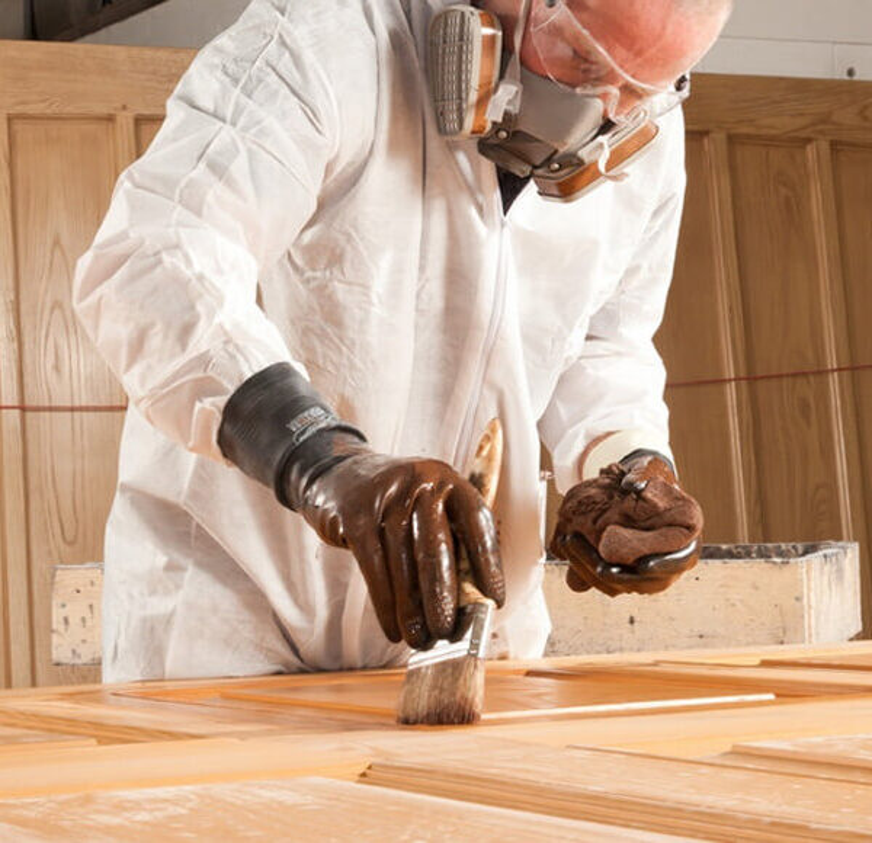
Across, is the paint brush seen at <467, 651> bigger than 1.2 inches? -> Yes.
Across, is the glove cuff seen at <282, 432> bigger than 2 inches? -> Yes.
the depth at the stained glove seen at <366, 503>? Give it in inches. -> 76.2
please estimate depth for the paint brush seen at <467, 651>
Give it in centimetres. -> 184.0
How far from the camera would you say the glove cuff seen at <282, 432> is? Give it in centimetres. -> 208.5
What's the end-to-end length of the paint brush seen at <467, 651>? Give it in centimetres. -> 24.2
